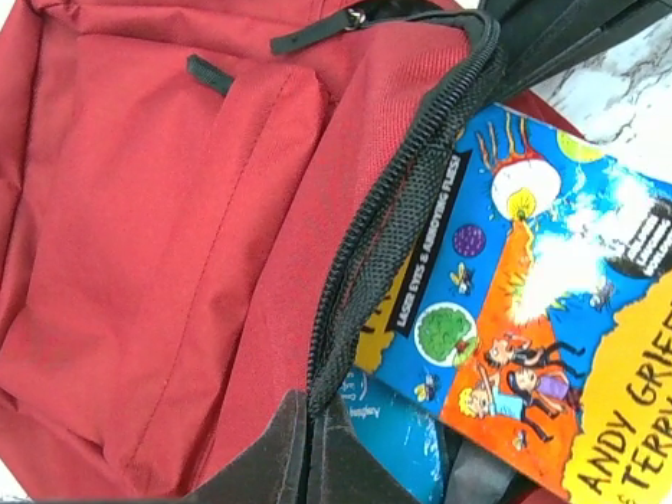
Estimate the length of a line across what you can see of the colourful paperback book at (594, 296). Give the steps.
Physical size ≈ 11.4 cm
Opposite edges: (512, 464), (653, 179)
Size in pixels = √((653 - 512)² + (464 - 179)²) = 318 px
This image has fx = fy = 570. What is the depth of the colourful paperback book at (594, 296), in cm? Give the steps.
Distance = focal length × physical size / size in pixels = 570 × 11.4 / 318 = 20.4 cm
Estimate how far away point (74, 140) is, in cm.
33.9
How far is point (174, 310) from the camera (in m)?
0.295
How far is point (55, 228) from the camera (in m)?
0.351
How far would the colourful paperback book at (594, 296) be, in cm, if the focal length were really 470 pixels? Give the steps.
Distance = focal length × physical size / size in pixels = 470 × 11.4 / 318 = 16.8 cm
